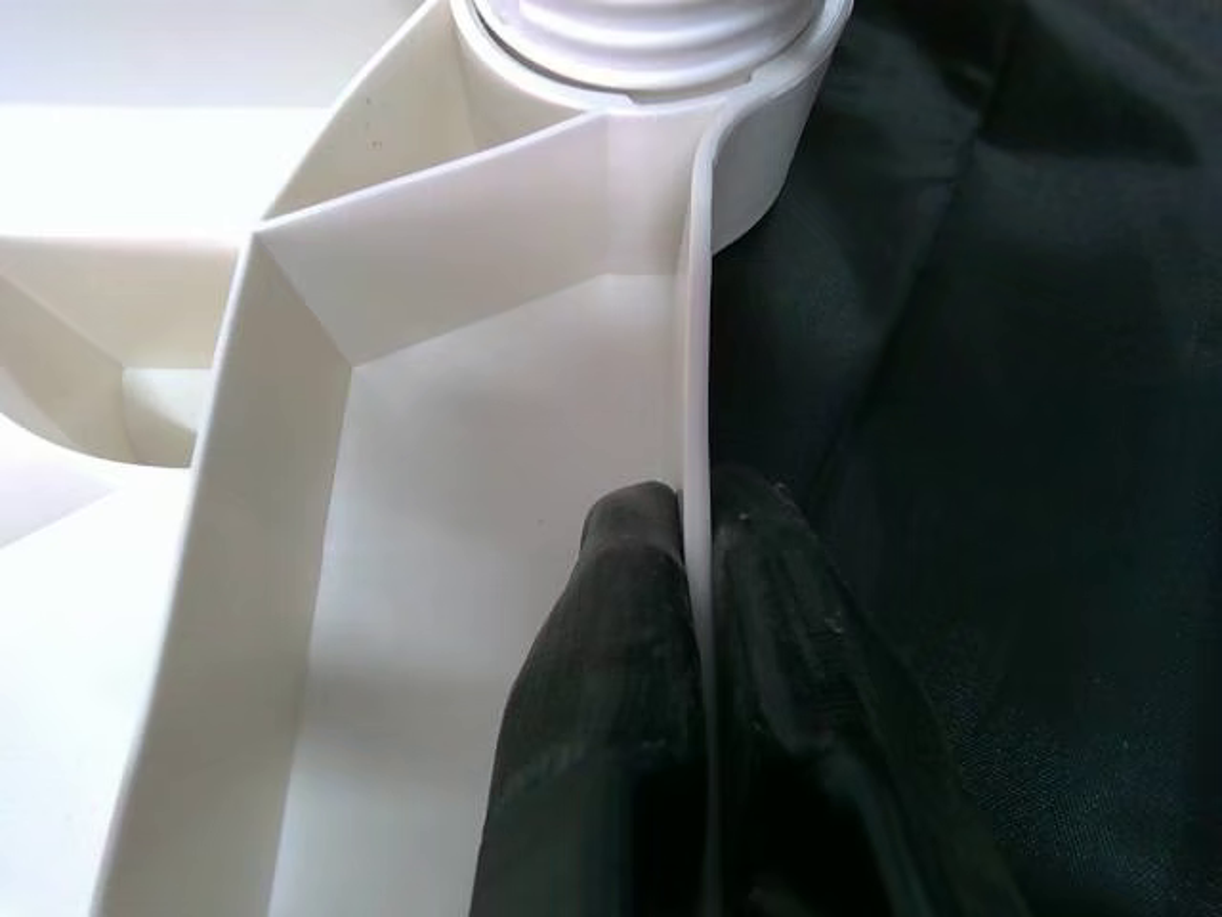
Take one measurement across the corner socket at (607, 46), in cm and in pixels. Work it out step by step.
True size ≈ 4.5 cm
Opposite edges: (506, 46), (785, 46)
Size in pixels = 785 − 506 = 279 px
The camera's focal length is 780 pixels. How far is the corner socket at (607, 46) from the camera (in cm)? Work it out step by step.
Distance = focal length × true size / size in pixels = 780 × 4.5 / 279 = 12.6 cm
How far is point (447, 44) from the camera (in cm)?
14.8
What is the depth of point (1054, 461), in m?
0.13
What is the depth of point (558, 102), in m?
0.12
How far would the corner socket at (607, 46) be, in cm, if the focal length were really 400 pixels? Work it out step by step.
Distance = focal length × true size / size in pixels = 400 × 4.5 / 279 = 6.5 cm
